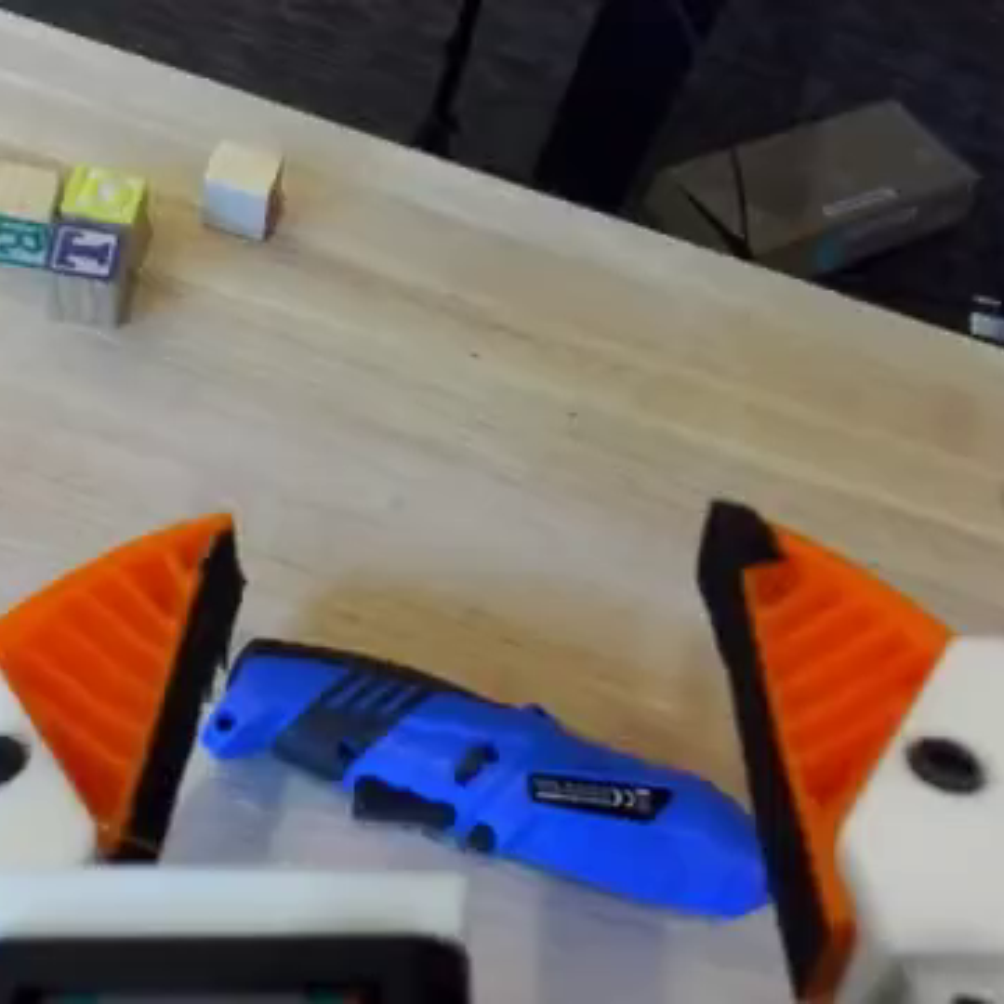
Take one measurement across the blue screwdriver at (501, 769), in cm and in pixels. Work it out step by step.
Actual size ≈ 4.9 cm
Endpoints: (475, 850), (522, 707)
Size in the image = √((522 - 475)² + (850 - 707)²) = 151 px
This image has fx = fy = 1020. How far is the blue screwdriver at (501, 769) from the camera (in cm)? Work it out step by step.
Distance from the camera = focal length × actual size / size in the image = 1020 × 4.9 / 151 = 33.1 cm
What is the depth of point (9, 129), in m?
0.472
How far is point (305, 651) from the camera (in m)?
0.348
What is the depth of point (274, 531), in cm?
40.1
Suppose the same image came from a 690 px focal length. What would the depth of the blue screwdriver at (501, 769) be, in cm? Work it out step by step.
Distance from the camera = focal length × actual size / size in the image = 690 × 4.9 / 151 = 22.4 cm
